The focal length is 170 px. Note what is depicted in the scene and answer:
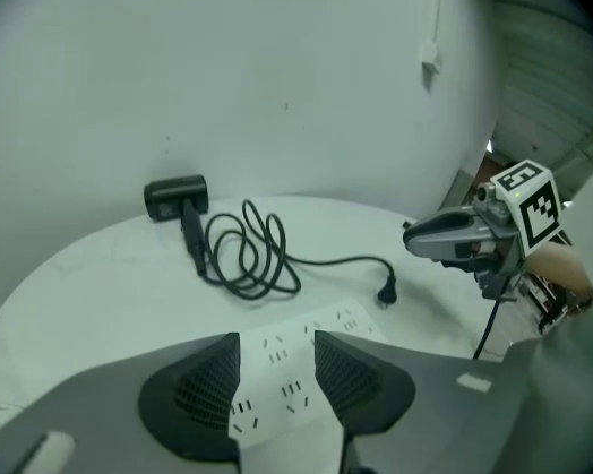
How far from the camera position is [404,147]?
0.589 metres

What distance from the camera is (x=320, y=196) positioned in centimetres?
53.3

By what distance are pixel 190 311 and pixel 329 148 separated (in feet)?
1.604

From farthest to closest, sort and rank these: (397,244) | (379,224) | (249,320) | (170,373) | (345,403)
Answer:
1. (379,224)
2. (397,244)
3. (249,320)
4. (345,403)
5. (170,373)

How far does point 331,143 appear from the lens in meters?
0.440

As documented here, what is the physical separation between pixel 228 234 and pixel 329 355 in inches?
9.93

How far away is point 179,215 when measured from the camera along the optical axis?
27.7 centimetres

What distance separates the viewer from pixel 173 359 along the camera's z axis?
0.048m

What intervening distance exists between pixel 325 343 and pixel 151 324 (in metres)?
0.188

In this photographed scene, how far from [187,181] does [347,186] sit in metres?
0.482

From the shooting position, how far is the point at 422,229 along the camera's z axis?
20.2cm

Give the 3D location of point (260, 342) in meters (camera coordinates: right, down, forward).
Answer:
(-0.032, 0.099, 0.141)

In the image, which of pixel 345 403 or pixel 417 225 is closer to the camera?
pixel 345 403

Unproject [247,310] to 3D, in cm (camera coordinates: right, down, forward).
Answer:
(-5.7, 8.7, 18.4)

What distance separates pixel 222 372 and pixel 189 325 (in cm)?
11.9

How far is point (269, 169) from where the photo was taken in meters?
0.404

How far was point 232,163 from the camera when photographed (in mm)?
351

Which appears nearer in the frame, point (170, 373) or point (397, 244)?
point (170, 373)

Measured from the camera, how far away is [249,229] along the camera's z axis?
0.311 metres

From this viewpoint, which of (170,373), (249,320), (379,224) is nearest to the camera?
(170,373)

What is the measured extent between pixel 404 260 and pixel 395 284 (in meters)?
0.096

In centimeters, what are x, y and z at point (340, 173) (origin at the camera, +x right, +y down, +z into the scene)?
(13.8, -19.9, 52.1)

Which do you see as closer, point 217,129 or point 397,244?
point 217,129
